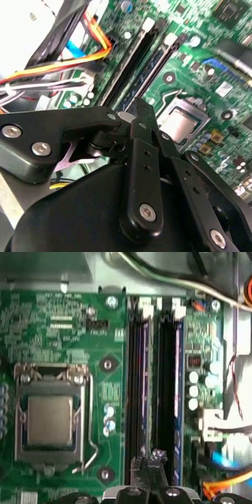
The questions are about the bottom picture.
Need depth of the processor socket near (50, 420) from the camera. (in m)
0.208 metres
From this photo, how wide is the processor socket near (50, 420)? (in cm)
4.6 centimetres
